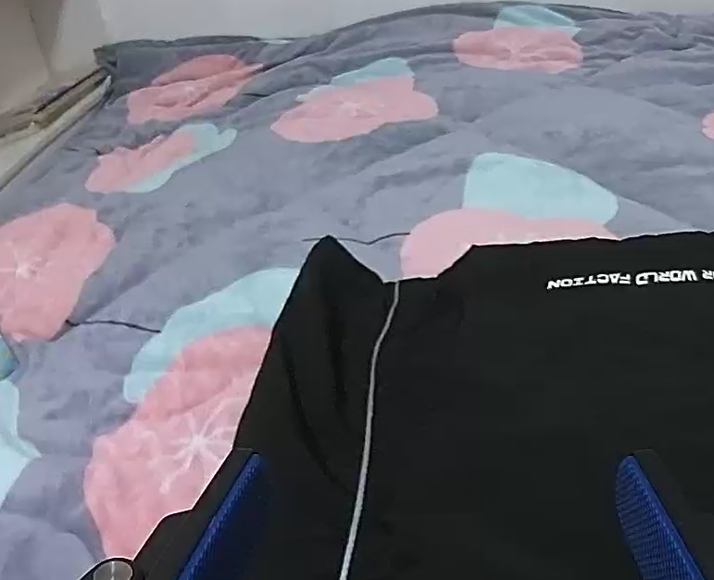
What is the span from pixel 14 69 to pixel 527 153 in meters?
1.17

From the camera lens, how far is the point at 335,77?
3.131 ft

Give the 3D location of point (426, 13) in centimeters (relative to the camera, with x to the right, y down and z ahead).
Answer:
(12.0, -54.1, 102.2)

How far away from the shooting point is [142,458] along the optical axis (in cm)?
40.4

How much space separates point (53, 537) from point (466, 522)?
310mm

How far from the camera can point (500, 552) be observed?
0.892 feet

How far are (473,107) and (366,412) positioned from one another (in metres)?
0.54

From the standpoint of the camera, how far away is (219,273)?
1.883 feet

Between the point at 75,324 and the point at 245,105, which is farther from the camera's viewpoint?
the point at 245,105

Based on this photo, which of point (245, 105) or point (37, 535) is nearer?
point (37, 535)

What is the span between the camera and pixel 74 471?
16.14 inches

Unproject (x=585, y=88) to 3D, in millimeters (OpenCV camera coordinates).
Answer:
(333, -306, 770)

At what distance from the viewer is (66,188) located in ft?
2.77

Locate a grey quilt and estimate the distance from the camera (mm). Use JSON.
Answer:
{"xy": [554, 116], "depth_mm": 712}

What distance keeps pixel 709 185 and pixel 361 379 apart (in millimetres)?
438

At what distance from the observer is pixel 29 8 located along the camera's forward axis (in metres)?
1.11

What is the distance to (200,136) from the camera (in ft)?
2.94

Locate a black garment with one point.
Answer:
(609,459)

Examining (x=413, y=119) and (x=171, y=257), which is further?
(x=413, y=119)
